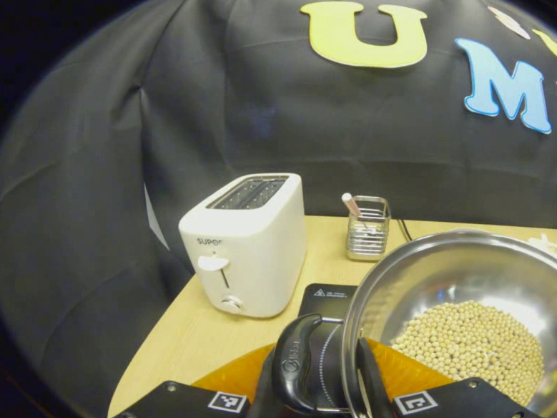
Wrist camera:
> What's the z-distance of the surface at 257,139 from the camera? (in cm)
Roughly 58.7cm
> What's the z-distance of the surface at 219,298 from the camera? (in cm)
Roughly 29.4cm
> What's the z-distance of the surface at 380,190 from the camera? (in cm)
Roughly 57.8cm
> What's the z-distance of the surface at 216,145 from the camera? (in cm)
Roughly 61.6cm
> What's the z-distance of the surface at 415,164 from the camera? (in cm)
Roughly 52.1cm
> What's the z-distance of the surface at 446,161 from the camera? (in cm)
Roughly 49.0cm
